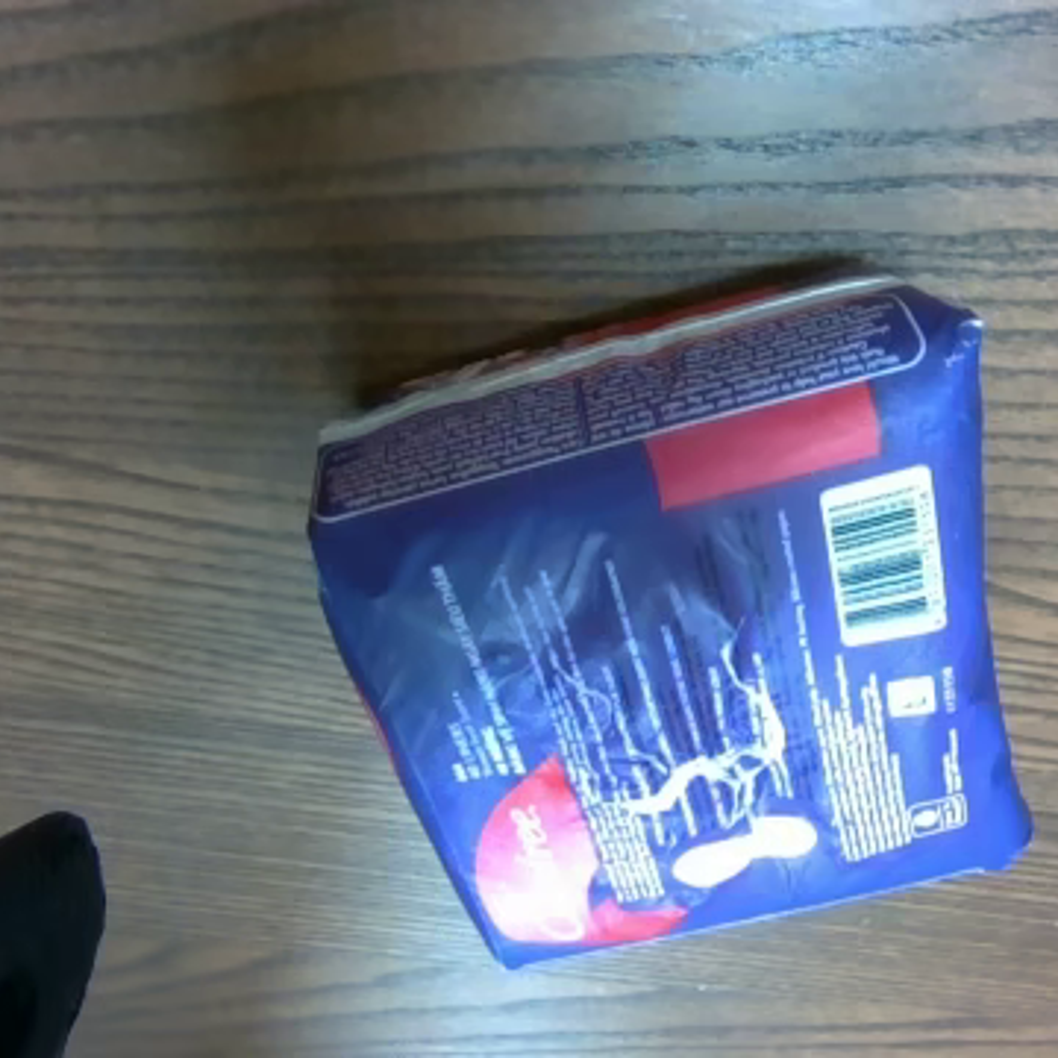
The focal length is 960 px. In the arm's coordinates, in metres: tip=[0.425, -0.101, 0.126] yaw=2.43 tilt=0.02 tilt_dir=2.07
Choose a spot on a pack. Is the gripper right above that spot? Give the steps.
Pack: at (645, 527)
Spot straight below the gripper: (565, 535)
Offset right in the picture ≈ 0.014 m
Offset up in the picture ≈ 0.001 m
Picture right, in the arm's axes = (cos(yaw), sin(yaw)) = (cos(2.43), sin(2.43)) = (-0.757, 0.653)
Picture up, in the arm's axes = (-sin(yaw), cos(yaw)) = (-0.653, -0.757)
Move = offset right · picture right + offset up · picture up = 0.014 · (-0.757, 0.653) + 0.001 · (-0.653, -0.757) = (-0.011, 0.008) m
New position = tip + move = (0.425, -0.101) + (-0.011, 0.008) = (0.414, -0.093) m
Distance to move = √((-0.011)² + 0.008²) = 0.014 m
Lined up (within 0.02 m)? 0.014 < 0.02, so yes
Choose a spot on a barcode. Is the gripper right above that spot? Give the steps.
Barcode: at (880, 509)
Spot straight below the gripper: (565, 535)
Offset right in the picture ≈ 0.053 m
Offset up in the picture ≈ 0.005 m
Picture right, in the arm's axes = (cos(yaw), sin(yaw)) = (cos(2.43), sin(2.43)) = (-0.757, 0.653)
Picture up, in the arm's axes = (-sin(yaw), cos(yaw)) = (-0.653, -0.757)
Move = offset right · picture right + offset up · picture up = 0.053 · (-0.757, 0.653) + 0.005 · (-0.653, -0.757) = (-0.043, 0.031) m
New position = tip + move = (0.425, -0.101) + (-0.043, 0.031) = (0.382, -0.070) m
Distance to move = √((-0.043)² + 0.031²) = 0.053 m
Lined up (within 0.02 m)? 0.053 ≥ 0.02, so no
